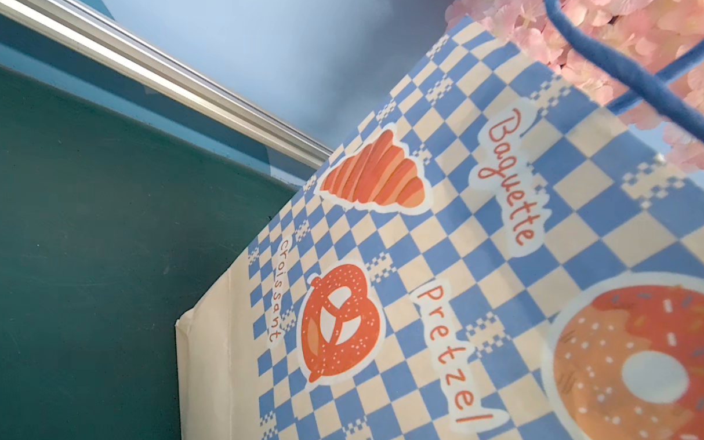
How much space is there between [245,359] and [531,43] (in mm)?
336

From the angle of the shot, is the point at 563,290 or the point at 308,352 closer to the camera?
the point at 563,290

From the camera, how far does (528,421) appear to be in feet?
0.411

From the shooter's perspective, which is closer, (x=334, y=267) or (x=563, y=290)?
(x=563, y=290)

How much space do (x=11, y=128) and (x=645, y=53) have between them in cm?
51.4

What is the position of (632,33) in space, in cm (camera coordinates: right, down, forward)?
(20.8, -13.0, 36.8)

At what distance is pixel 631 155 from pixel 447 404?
91 millimetres

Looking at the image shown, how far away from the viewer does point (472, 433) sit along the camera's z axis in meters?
0.132

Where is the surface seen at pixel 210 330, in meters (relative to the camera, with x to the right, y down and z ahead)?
(-0.101, 0.073, 0.256)

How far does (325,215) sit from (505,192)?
3.66 inches

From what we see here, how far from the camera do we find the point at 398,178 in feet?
0.641

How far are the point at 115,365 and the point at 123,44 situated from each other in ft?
0.935

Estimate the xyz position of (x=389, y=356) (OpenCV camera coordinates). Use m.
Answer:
(0.014, 0.053, 0.160)

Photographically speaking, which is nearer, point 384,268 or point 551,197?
point 551,197

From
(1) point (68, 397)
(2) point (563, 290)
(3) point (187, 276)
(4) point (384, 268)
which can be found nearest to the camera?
(2) point (563, 290)

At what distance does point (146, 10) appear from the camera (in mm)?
393

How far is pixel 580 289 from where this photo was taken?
13.1cm

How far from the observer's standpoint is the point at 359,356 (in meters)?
0.169

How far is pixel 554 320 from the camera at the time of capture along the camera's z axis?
0.434 feet

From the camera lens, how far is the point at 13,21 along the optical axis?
31.3cm

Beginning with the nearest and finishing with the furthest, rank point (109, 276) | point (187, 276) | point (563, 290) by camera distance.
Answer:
point (563, 290) → point (109, 276) → point (187, 276)

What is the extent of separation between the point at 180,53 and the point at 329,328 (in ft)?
1.269

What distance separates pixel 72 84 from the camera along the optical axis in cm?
36.5
